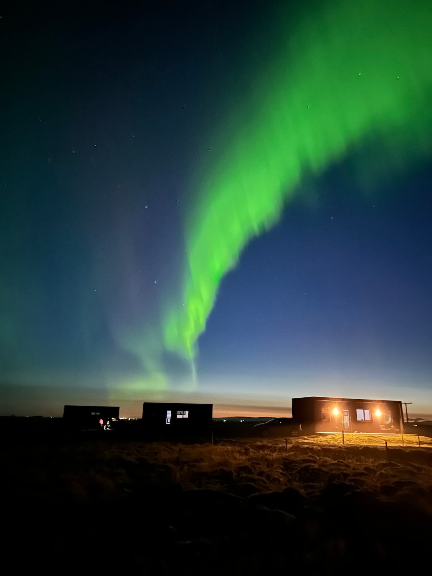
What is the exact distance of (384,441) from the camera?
28047 mm

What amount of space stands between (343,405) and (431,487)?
2979 centimetres

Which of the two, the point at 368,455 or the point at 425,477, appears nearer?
the point at 425,477

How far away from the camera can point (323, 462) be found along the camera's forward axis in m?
15.8

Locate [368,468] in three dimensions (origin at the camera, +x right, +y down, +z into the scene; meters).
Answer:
(6.32, 7.49, 14.48)

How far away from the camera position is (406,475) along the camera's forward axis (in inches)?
518

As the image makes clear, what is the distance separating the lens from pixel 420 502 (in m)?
8.80

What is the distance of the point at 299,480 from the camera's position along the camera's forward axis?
1243 cm

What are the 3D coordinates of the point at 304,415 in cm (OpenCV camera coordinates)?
(961, 1378, 3772)

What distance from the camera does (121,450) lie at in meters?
19.1

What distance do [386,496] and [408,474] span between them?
16.5 ft

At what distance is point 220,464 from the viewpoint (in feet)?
50.2

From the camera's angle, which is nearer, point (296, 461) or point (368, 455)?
point (296, 461)

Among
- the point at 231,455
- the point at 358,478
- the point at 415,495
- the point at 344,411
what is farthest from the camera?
the point at 344,411

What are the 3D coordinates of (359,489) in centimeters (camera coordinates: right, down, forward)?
(416, 586, 1012)

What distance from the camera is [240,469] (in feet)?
45.8

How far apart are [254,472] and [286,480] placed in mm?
1506

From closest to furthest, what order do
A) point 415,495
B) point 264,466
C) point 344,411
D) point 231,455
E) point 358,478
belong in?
1. point 415,495
2. point 358,478
3. point 264,466
4. point 231,455
5. point 344,411

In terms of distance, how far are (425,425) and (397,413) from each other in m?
36.3

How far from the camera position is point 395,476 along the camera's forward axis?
41.2ft

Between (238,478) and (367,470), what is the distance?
5.71m

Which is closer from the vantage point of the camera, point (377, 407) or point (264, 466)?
point (264, 466)

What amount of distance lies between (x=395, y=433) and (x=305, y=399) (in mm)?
11062
